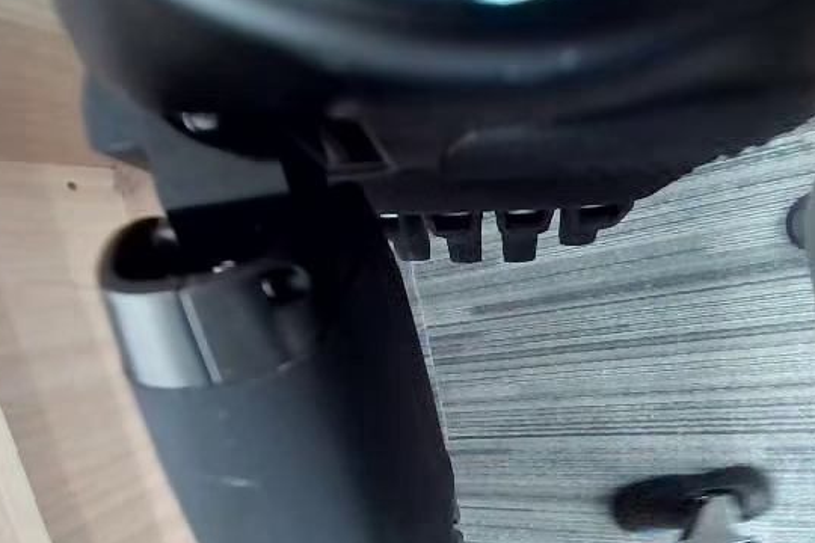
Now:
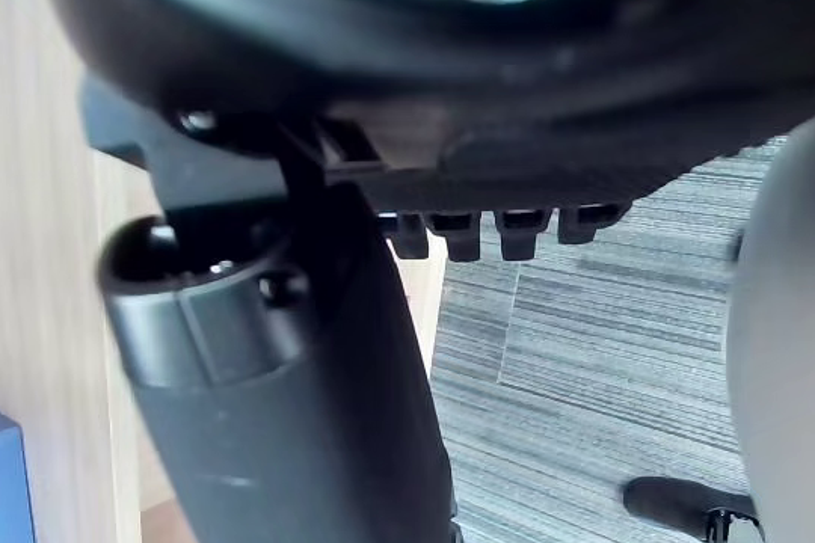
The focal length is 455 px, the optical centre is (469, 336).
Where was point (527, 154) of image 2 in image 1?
on the gripper
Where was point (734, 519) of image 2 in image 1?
[699, 497]
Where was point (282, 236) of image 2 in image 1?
on the gripper
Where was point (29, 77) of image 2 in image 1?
out of view
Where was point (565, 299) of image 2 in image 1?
[481, 344]
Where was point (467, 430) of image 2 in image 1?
hidden
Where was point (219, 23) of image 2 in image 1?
on the gripper
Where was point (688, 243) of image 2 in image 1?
[561, 262]
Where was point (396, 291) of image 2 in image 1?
on the gripper
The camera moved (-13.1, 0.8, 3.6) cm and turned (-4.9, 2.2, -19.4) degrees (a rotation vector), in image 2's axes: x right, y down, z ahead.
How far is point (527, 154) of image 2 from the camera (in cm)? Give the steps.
In image 1: it moves with the camera, so can't triangulate
Depth by eye ≈ 5.7 cm
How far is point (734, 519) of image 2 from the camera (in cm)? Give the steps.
In image 1: (699, 497)
Lens distortion: small
Corrected for the turn = (699, 497) rotated by (4.9, -2.2, 19.4) degrees = (614, 513)
Shift in x = 614 − 734 = -120 px
Pixels from centre = 614 − 469 = 145 px
Depth = (focal length × move right − pixels from centre × move ahead) / shift = (455 × (-13.1) − 145 × 3.6) / (-120) = (-5960.5 − 522) / (-120) = -6482.5 / (-120) = 54.0 cm
